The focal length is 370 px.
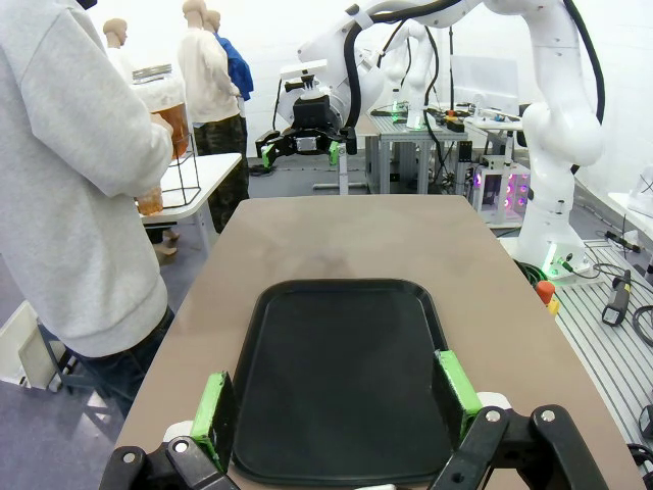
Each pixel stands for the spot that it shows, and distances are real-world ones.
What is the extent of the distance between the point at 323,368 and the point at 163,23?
423.4 cm

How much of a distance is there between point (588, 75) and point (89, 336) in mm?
3963

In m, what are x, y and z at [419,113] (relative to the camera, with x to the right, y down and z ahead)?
(0.590, -1.023, 2.331)

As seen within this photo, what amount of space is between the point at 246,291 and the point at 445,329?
1.045 feet

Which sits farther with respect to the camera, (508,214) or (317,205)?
(508,214)

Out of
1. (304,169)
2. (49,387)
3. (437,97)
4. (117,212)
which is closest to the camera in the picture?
(117,212)

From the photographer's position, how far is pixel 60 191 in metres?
0.384

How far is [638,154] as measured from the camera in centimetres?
220.6

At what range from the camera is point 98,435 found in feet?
3.924

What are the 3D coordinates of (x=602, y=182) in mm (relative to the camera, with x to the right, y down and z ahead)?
(2557, -775, 2794)

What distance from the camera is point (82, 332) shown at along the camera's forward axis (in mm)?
459

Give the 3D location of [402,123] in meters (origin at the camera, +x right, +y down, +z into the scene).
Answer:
(0.501, -1.021, 2.512)

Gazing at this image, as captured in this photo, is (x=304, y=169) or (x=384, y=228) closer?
(x=384, y=228)

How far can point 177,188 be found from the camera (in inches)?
40.52

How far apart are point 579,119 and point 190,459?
2.566 ft

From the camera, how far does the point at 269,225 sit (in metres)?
0.805

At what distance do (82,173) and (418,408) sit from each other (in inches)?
19.61

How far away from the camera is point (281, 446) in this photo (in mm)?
354

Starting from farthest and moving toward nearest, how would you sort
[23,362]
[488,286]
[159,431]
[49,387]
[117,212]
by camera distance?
[49,387]
[23,362]
[488,286]
[117,212]
[159,431]

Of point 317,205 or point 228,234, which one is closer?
point 228,234

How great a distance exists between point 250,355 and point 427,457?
10.00 inches

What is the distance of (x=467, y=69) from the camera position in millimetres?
2191

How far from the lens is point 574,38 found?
0.503 metres
